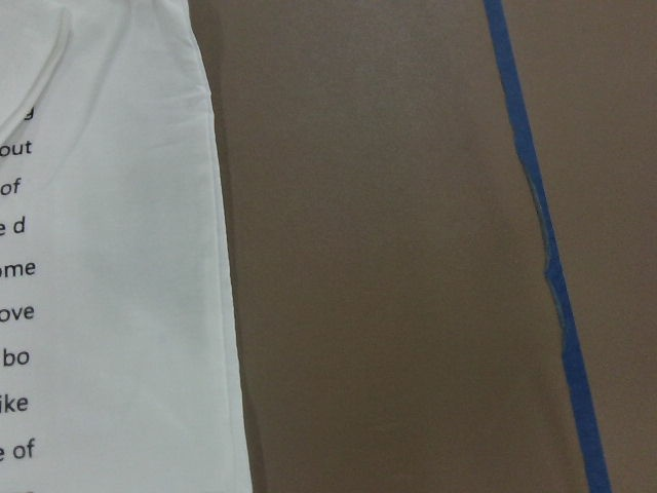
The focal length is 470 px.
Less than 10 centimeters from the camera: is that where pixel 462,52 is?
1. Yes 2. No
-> 2.
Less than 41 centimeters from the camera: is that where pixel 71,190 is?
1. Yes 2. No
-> 1.
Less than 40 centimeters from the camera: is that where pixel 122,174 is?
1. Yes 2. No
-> 1.
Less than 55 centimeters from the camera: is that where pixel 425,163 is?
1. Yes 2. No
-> 1.
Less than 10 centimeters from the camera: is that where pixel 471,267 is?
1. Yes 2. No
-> 2.
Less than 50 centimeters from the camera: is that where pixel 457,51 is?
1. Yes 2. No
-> 1.
